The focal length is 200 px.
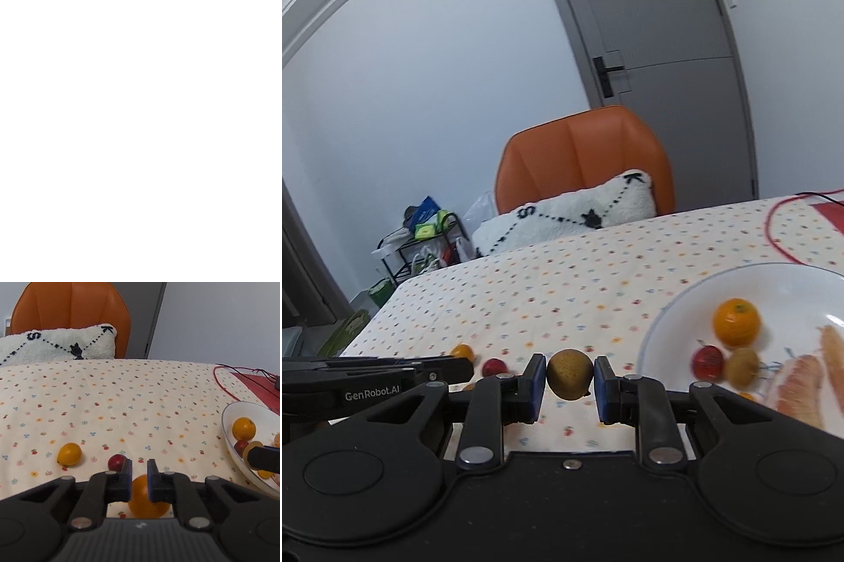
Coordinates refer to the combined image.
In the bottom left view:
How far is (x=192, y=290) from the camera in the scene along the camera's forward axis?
48.97 inches

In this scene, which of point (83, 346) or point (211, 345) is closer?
point (83, 346)

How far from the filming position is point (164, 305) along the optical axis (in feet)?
5.30

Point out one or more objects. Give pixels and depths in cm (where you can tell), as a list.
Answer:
- white cushion (54, 344): 59.3 cm
- floral cloth (61, 402): 28.4 cm
- small yellow citrus (69, 453): 20.0 cm
- orange chair (71, 316): 69.4 cm
- red fruit (117, 462)

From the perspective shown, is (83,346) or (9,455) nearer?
(9,455)

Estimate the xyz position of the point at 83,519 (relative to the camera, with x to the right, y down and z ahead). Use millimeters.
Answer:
(-20, 34, 63)

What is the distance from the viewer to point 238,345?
996mm

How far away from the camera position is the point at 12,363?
51.3cm

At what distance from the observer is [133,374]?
0.39 meters

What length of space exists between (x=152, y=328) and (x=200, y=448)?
5.941 feet

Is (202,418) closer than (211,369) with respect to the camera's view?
Yes

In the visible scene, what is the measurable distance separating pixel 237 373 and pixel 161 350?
132.2 centimetres

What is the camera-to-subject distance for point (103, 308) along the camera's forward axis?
71.1 cm

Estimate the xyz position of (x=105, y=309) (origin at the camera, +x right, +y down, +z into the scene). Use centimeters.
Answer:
(-14.1, -45.4, 71.1)

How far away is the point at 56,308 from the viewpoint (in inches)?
25.04

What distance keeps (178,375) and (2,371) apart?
0.37 m

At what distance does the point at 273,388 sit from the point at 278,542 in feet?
2.20

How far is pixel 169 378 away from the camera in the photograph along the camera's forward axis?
0.42 meters
